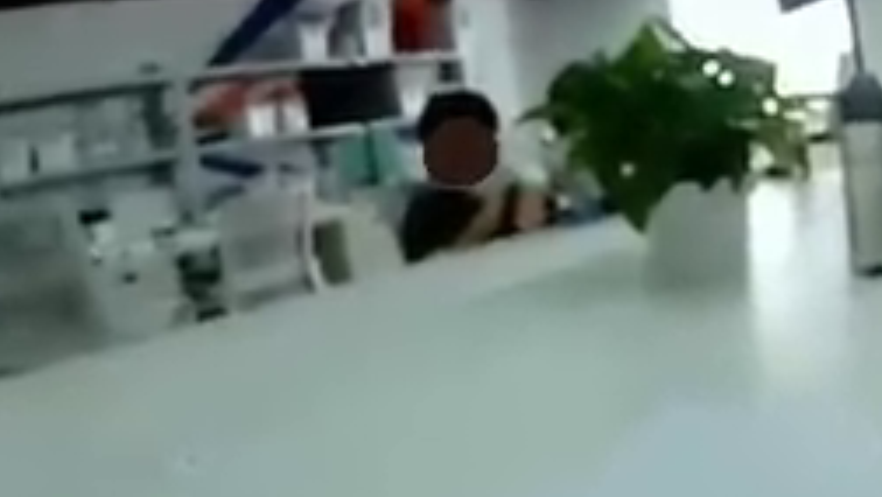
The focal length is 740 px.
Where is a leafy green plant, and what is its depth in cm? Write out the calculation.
Position in the image: (677, 117)
Endpoints: (570, 171), (768, 67)
Size in the image = √((768 − 570)² + (171 − 67)²) = 224 px
Physical size ≈ 28.4 cm
Distance = focal length × physical size / size in the image = 740 × 28.4 / 224 = 93.8 cm
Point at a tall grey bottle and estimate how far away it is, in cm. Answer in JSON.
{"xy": [876, 166], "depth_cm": 80.7}
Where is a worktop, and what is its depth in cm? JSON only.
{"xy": [75, 474], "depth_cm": 54.1}
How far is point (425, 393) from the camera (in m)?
0.67
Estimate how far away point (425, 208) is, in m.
1.97
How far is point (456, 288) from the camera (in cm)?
115.9
